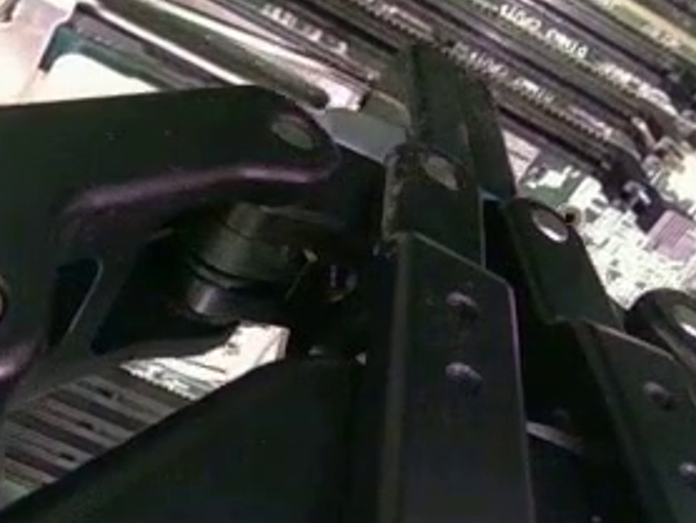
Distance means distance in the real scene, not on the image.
From point (614, 284) to point (236, 211) it is 12 centimetres.
The camera sees point (236, 211) at a depth of 10 centimetres.
In the real scene, point (116, 106) and point (1, 386) are separated by 4 centimetres, point to point.
